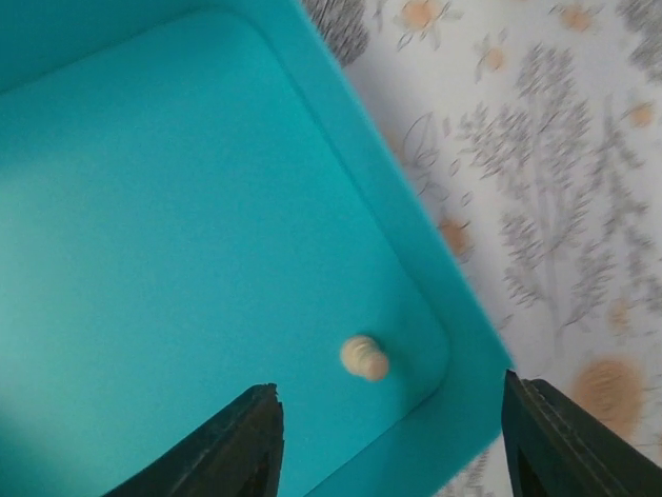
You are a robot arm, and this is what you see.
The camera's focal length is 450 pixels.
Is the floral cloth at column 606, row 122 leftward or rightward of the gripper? right
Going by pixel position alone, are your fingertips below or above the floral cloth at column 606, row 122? below
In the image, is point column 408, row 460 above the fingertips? no
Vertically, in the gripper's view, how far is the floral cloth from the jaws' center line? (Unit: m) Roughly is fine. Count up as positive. +0.03
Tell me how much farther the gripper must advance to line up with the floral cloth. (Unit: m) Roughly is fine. 0.17
